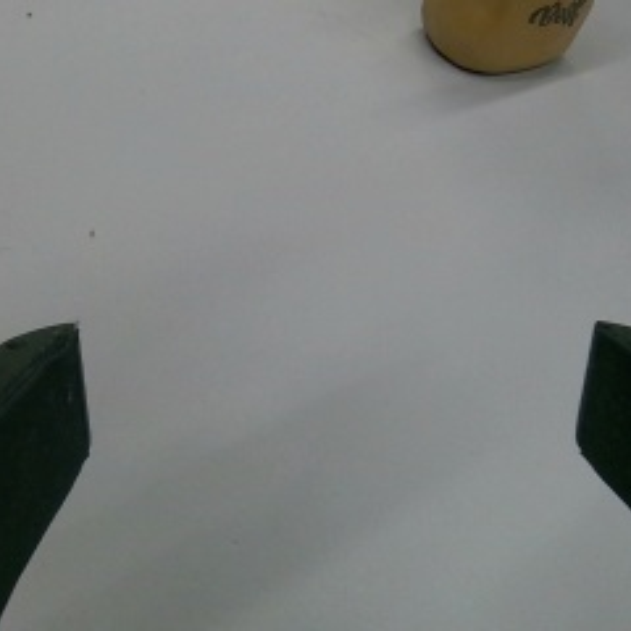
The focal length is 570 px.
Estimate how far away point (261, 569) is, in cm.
15.0
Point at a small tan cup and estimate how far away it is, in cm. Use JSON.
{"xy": [500, 35], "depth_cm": 28.1}
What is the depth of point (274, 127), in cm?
26.4
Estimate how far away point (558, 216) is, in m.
0.239
